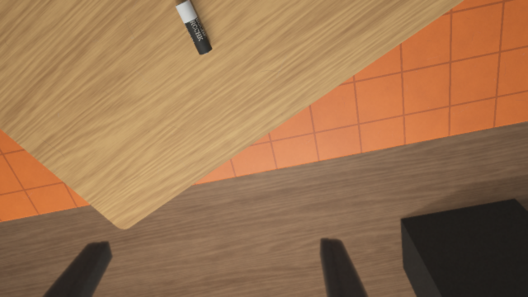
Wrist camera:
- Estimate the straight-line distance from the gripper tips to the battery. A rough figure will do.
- 0.30 m in a straight line.
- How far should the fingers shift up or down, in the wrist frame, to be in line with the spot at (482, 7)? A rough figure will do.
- 0.03 m up in the tool frame.
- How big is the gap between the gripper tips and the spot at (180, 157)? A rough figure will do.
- Estimated at 0.35 m.
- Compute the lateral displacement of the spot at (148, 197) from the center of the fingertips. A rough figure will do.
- For the spot at (148, 197): 0.13 m to the left.
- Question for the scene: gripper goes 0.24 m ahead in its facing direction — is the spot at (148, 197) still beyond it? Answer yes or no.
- yes
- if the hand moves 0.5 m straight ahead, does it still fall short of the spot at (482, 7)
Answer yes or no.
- no
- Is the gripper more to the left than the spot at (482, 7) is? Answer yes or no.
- yes
